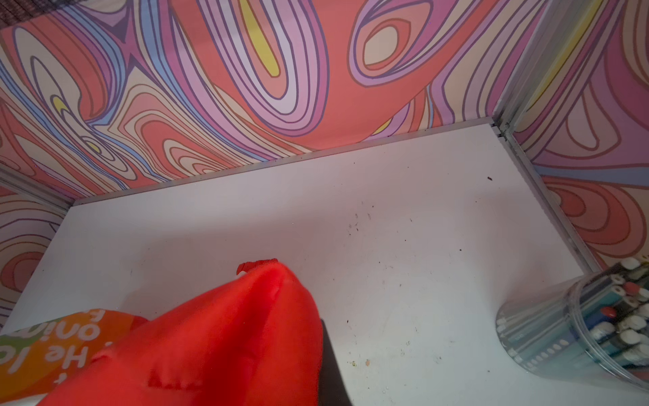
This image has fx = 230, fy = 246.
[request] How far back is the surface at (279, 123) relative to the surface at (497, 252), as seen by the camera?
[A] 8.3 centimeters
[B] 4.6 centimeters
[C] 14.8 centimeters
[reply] C
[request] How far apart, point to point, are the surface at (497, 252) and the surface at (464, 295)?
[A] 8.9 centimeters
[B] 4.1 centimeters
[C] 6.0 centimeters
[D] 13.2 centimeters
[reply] A
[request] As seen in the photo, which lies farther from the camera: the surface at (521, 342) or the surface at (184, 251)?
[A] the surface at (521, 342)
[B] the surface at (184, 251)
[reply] B
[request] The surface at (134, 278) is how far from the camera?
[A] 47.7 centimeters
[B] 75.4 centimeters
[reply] A
